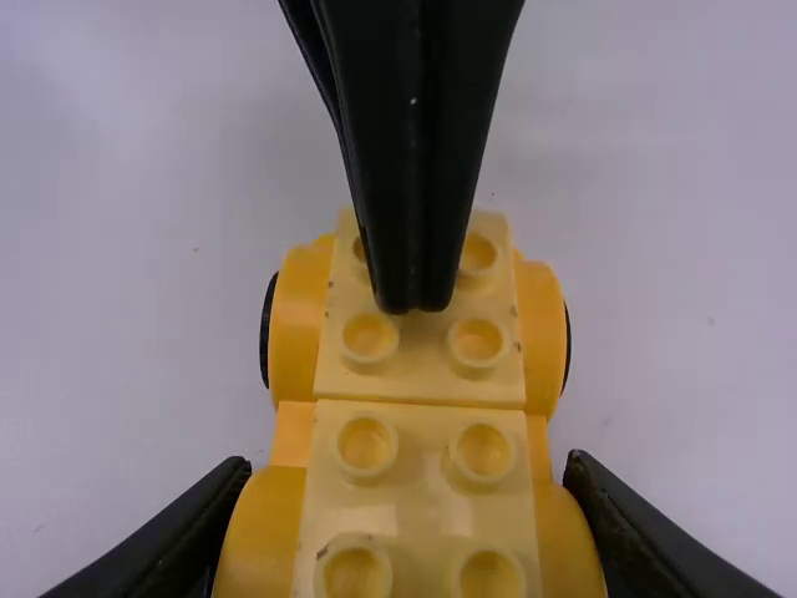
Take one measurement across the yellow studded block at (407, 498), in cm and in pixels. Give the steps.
True span ~ 3.0 cm
Edges: (304, 498), (533, 498)
Apparent span = 533 - 304 = 229 px
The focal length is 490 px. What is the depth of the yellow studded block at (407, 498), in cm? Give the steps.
Distance = focal length * true span / apparent span = 490 * 3.0 / 229 = 6.4 cm
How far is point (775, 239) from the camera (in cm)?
14.8
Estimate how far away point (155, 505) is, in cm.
10.0
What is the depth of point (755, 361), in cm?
12.6
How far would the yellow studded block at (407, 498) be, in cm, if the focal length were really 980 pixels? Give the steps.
Distance = focal length * true span / apparent span = 980 * 3.0 / 229 = 12.8 cm
